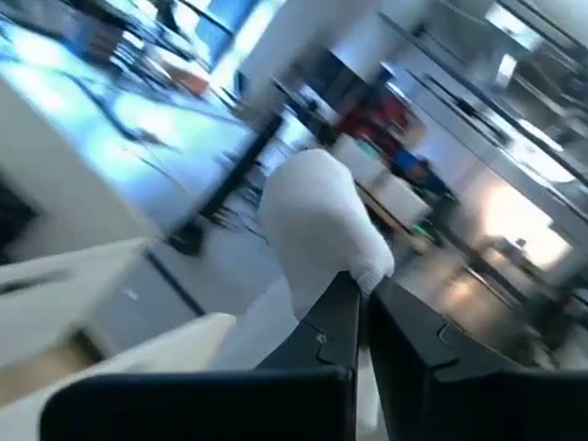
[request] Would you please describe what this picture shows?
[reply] A black gripper holds a soft-looking white item in a tilted, blurry indoor room with tables and cluttered surfaces in the background.
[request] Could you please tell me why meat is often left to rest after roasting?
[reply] Resting helps the meat keep its juices when it is sliced.
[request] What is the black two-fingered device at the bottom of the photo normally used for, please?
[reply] Gripping and picking up objects
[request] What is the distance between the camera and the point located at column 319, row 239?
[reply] 4.5 inches
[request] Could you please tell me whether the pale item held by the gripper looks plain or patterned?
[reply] It looks plain, with no clear pattern visible on it.
